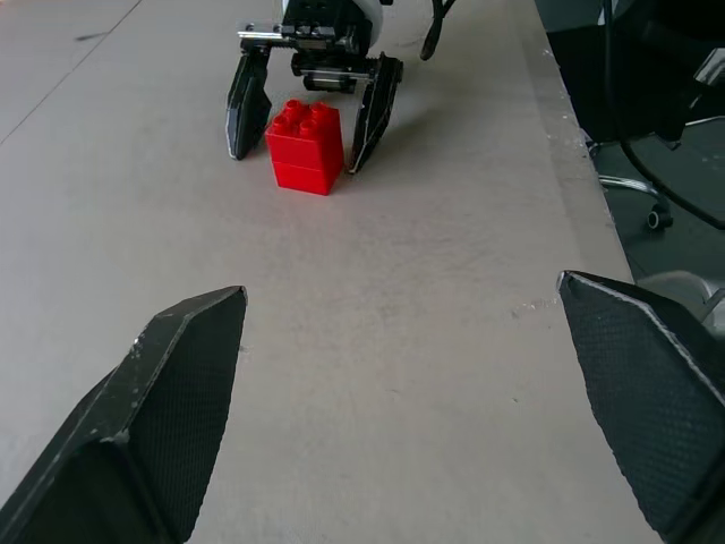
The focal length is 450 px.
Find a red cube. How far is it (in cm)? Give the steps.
Location: (303, 135)
Opposite edges: (300, 190), (308, 106)
Size in the image = √((308 - 300)² + (190 - 106)²) = 84 px
True size ≈ 4.6 cm
Depth = focal length · true size / size in the image = 450 · 4.6 / 84 = 24.6 cm
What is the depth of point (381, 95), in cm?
26.7
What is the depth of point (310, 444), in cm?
17.0
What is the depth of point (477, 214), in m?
0.240
